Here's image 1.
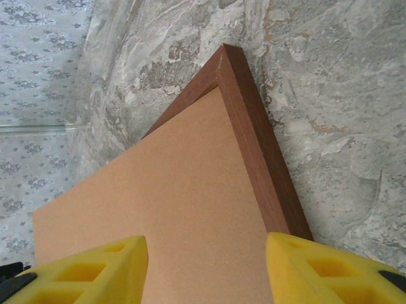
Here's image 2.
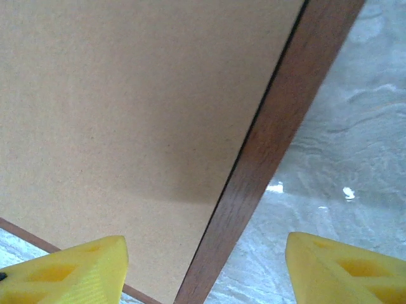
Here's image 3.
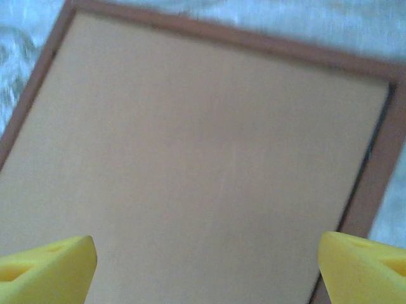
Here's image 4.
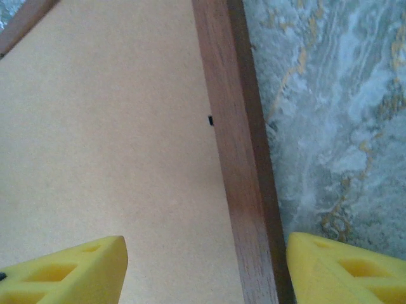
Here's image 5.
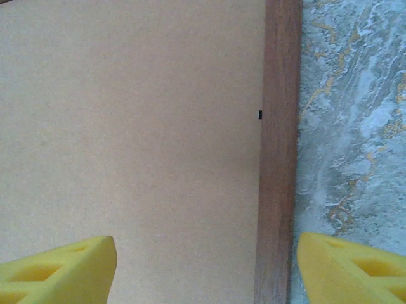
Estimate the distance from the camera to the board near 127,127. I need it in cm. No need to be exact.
16 cm
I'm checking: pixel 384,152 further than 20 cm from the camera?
no
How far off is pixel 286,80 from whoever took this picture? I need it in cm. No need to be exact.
12 cm
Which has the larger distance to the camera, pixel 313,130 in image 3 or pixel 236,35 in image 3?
pixel 236,35 in image 3
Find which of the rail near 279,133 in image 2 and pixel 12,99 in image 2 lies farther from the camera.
pixel 12,99 in image 2
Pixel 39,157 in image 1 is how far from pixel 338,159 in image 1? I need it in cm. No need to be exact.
91 cm
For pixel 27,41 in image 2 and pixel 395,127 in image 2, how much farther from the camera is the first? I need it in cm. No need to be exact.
3 cm
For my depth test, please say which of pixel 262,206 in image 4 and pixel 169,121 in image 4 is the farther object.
pixel 169,121 in image 4
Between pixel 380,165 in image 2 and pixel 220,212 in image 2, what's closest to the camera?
pixel 380,165 in image 2
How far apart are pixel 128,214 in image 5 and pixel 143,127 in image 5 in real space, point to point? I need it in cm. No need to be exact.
6 cm
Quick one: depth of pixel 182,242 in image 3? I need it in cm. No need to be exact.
20 cm
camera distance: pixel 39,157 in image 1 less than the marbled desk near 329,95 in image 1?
no
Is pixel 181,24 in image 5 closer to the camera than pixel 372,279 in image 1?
no
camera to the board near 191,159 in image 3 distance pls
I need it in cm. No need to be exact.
21 cm
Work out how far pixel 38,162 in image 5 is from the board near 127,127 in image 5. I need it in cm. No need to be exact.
10 cm
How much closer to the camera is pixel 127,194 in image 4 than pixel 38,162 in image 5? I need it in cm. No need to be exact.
5 cm
